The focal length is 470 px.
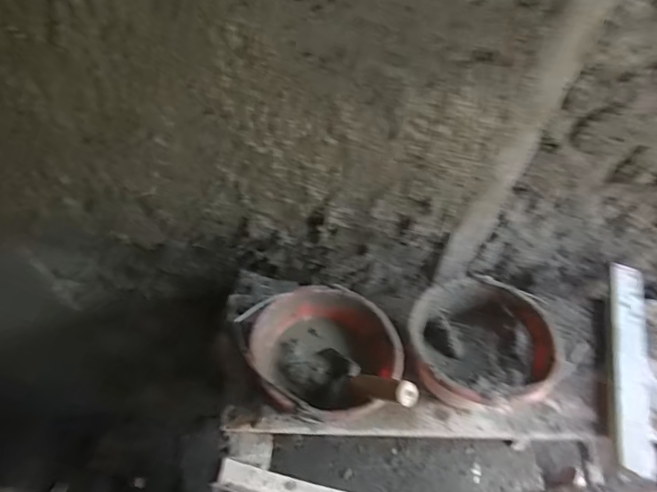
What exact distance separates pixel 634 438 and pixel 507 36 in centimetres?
74.6

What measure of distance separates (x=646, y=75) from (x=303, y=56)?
52.8 cm

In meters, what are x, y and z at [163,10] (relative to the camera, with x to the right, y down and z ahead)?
(-0.211, -0.301, 0.585)

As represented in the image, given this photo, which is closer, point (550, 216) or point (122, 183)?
point (122, 183)

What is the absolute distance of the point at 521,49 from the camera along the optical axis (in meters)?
0.669

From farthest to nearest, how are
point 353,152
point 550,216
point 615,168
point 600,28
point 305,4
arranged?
point 550,216 → point 615,168 → point 353,152 → point 600,28 → point 305,4

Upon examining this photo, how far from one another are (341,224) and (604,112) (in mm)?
503

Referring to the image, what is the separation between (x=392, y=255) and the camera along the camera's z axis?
3.788 ft

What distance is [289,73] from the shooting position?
2.213 ft

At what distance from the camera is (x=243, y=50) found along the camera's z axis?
25.11 inches

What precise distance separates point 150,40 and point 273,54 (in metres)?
0.167

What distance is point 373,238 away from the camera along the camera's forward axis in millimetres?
1072

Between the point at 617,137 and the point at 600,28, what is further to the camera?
the point at 617,137

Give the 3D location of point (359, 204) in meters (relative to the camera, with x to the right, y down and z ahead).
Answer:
(0.061, -0.083, 0.931)

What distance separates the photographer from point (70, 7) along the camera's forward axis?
22.66 inches

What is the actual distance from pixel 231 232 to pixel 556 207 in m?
0.713

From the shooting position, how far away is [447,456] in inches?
101.01

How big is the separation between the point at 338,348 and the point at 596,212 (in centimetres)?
66.0

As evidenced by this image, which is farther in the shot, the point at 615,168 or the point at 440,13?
the point at 615,168

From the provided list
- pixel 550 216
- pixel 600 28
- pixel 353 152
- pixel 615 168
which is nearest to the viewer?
pixel 600 28

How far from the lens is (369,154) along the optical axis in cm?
82.3

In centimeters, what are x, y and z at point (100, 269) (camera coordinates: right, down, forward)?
(-57.4, 5.9, 114.4)

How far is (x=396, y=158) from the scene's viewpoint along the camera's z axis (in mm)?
837
